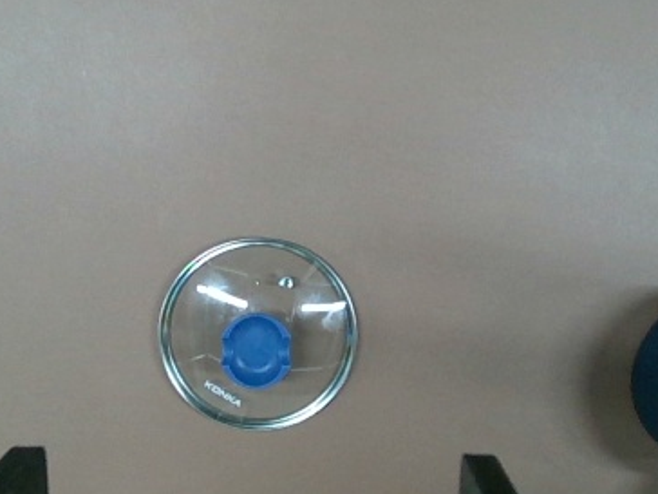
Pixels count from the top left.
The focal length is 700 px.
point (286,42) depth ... 23.1 in
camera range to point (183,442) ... 24.6 in
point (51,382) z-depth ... 24.0 in
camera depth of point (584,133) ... 24.3 in
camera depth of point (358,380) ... 24.8 in
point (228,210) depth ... 23.7 in
